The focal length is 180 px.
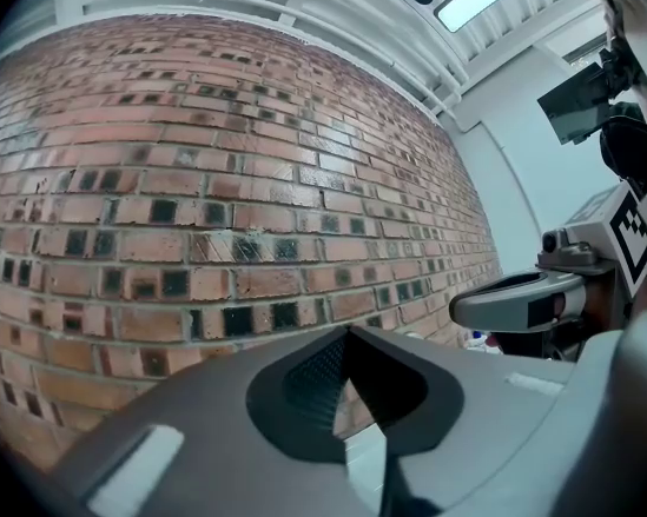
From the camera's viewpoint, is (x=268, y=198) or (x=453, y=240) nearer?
(x=268, y=198)

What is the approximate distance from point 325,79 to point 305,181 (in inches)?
23.84

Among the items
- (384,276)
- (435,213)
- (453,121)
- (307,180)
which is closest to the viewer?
(307,180)

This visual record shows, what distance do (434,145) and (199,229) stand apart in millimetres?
1334

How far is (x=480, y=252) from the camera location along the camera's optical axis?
822mm

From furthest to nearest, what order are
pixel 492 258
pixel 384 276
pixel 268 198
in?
pixel 492 258 > pixel 384 276 > pixel 268 198

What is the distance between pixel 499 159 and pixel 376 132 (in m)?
1.283

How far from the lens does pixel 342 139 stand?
480 mm

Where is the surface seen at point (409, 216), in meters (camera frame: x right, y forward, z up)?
(0.287, 0.542, 0.140)

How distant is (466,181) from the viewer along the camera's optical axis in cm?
105.0

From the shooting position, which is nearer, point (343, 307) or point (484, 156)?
point (343, 307)

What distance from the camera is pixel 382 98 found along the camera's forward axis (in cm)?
74.9

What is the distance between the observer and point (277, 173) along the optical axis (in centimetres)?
35.7

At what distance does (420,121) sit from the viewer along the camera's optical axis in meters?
0.935

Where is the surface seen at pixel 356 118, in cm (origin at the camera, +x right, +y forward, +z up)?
(11.7, 55.3, 53.6)

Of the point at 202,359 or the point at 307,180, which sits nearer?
the point at 202,359

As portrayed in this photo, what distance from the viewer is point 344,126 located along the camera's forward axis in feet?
1.657

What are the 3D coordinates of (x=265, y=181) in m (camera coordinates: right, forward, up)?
(-0.121, 0.341, 0.156)

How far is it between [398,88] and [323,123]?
4.039 feet

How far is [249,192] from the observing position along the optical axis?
12.64 inches

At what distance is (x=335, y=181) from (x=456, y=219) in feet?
2.354

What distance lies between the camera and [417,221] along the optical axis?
55.7cm

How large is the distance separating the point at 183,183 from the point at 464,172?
176.8cm
